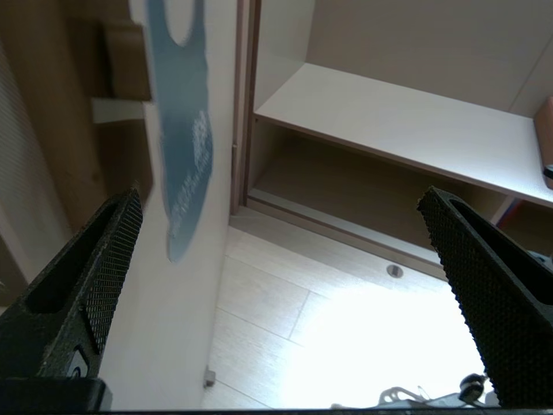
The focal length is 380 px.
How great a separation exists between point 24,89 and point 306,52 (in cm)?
146.1

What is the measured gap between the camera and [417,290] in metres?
1.30

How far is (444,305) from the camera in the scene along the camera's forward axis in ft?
4.18

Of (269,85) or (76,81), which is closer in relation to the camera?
(76,81)

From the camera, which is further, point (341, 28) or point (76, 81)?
point (341, 28)

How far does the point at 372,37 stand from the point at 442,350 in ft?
3.54

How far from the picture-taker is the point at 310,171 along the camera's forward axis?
155.8 cm

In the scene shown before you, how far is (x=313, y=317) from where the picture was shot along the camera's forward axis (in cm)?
116.2

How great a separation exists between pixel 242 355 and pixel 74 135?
0.99 meters

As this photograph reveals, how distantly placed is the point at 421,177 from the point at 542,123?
0.47m

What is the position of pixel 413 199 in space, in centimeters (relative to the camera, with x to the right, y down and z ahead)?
(53.3, -3.3, 152.7)

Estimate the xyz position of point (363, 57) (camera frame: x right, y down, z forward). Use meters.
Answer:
(0.321, -0.561, 1.447)

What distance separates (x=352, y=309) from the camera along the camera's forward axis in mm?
1205

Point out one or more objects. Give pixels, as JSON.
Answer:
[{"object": "sign", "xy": [184, 144]}]

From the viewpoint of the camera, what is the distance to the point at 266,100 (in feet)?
4.12

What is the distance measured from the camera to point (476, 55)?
1.32m

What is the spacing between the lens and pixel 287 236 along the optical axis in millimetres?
1365
